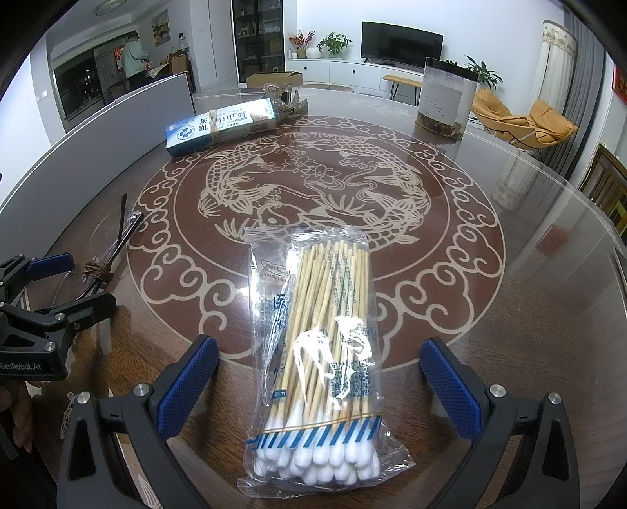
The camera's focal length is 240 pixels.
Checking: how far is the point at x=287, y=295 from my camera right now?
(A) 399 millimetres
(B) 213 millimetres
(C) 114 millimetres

(C)

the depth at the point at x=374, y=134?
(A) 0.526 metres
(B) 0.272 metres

(B)

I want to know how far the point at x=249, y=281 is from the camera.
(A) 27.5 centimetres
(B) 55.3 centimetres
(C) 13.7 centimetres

(C)

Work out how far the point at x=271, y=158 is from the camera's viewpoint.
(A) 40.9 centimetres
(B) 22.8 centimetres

(B)

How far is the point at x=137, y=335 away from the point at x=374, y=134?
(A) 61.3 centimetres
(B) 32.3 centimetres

(B)

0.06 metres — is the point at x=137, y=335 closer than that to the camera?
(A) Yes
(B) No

(B)

